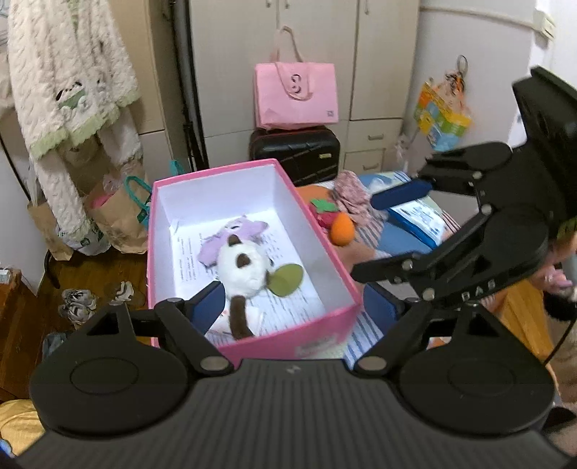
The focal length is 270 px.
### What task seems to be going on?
Soft toys seem to be getting sorted into or out of an open box.

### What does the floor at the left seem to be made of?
Brown wood or wood-look flooring

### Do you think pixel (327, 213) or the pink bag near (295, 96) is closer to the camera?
pixel (327, 213)

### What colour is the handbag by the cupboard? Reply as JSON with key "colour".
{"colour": "pink"}

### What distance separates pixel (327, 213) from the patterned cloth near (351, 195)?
0.051 meters

